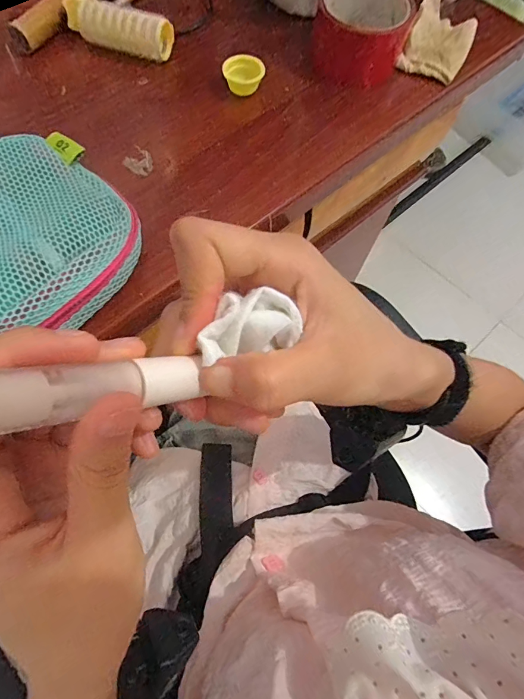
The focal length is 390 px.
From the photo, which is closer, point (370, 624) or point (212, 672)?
point (370, 624)

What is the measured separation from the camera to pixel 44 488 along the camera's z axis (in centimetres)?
11.3

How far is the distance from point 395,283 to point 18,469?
1489mm

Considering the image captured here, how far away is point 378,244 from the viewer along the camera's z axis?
145.0cm

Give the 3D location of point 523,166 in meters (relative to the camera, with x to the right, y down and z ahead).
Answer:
(0.942, -0.656, 1.534)

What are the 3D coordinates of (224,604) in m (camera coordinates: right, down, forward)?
(-0.030, 0.205, 0.303)

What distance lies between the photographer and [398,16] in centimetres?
40.7

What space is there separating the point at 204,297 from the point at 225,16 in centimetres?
43.8

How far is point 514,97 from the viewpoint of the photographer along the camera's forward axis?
1.576 m

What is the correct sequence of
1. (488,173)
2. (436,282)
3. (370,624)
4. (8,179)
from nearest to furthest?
(370,624) < (8,179) < (436,282) < (488,173)

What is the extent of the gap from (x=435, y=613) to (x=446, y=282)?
126.9 cm

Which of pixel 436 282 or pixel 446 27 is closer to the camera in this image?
pixel 446 27

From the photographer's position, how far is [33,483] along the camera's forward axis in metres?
0.111

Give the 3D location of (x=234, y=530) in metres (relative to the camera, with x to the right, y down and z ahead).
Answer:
(-0.026, 0.170, 0.357)

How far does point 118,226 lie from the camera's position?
0.264 metres

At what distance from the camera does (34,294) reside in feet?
0.746

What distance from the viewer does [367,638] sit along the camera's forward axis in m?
0.180

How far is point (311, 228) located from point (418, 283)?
1.064 metres

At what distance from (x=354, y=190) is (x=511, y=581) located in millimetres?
405

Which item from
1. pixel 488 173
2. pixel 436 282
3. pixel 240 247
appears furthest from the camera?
pixel 488 173

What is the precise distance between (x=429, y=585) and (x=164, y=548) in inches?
9.61

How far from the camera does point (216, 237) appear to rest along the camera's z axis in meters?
0.131
